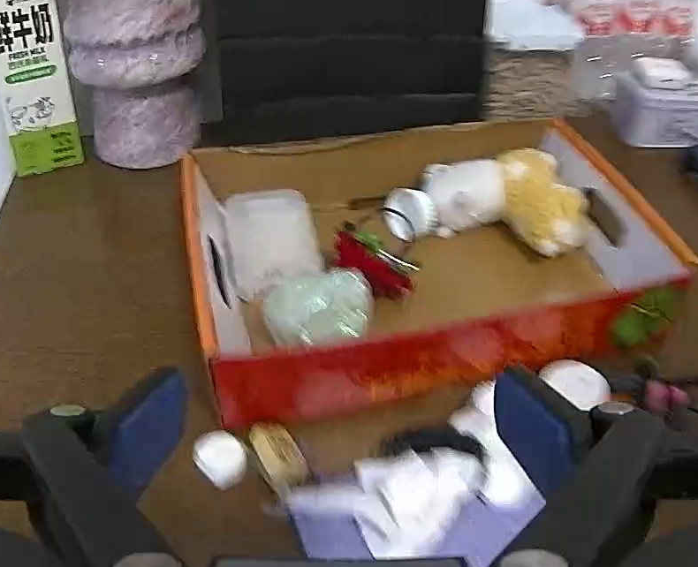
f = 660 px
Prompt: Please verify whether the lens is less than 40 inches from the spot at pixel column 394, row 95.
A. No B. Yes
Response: B

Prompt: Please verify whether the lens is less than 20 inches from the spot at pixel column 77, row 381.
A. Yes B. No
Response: A

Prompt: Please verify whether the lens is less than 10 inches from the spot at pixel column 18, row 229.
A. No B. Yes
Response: A

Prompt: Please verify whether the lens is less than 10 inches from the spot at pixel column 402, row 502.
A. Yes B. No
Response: B

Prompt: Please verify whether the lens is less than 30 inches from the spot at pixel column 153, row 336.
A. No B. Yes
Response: B

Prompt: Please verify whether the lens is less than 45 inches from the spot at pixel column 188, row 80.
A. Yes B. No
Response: A

